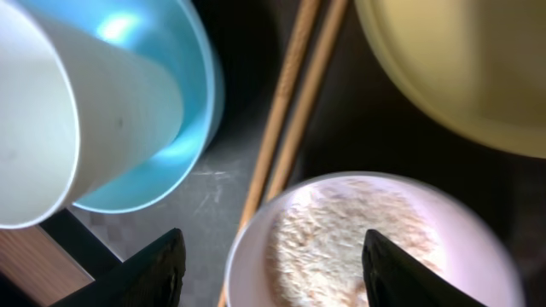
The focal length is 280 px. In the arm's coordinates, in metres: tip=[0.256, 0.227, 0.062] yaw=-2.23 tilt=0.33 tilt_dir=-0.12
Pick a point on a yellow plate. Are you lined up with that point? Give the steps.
Yellow plate: at (459, 48)
Spot straight below the gripper: (290, 198)
Offset right in the picture ≈ 0.083 m
Offset up in the picture ≈ 0.081 m
Picture right, in the arm's axes = (cos(yaw), sin(yaw)) = (cos(-2.23), sin(-2.23)) = (-0.612, -0.790)
Picture up, in the arm's axes = (-sin(yaw), cos(yaw)) = (0.790, -0.612)
Move = offset right × picture right + offset up × picture up = 0.083 × (-0.612, -0.790) + 0.081 × (0.790, -0.612) = (0.013, -0.115) m
Target = tip + move = (0.256, 0.227) + (0.013, -0.115) = (0.269, 0.112) m
Distance to move = √(0.013² + (-0.115)²) = 0.116 m
Lined up (within 0.02 m)? 0.116 ≥ 0.02, so no
